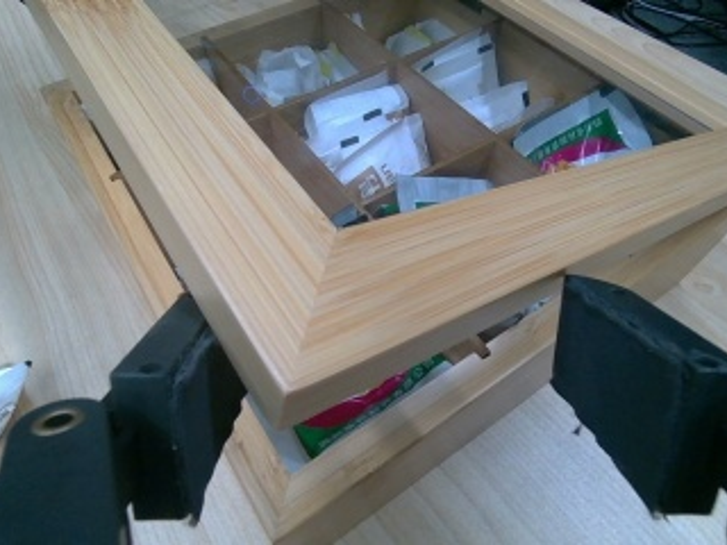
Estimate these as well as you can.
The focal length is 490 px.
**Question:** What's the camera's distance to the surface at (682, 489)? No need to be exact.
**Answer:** 7 cm

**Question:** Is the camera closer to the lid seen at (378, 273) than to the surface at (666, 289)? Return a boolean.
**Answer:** true

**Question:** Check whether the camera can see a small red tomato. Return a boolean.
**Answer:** false

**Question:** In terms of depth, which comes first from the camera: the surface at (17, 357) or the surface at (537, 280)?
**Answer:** the surface at (537, 280)

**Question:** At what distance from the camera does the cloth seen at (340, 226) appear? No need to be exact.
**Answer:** This photo doesn't show any cloth.

